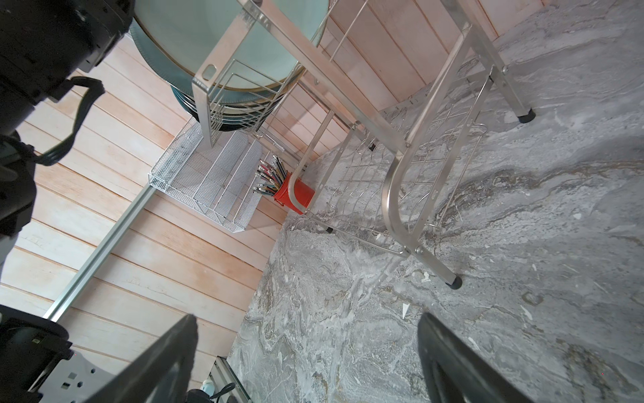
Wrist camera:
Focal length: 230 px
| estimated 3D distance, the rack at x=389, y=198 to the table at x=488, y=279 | 6 inches |
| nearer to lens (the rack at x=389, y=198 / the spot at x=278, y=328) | the rack at x=389, y=198 |
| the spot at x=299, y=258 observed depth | 24 inches |
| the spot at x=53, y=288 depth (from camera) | 22 inches |
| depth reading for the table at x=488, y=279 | 10 inches |
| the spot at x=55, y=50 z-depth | 6 inches |
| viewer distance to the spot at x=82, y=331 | 23 inches |
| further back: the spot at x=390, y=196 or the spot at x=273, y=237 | the spot at x=273, y=237 |
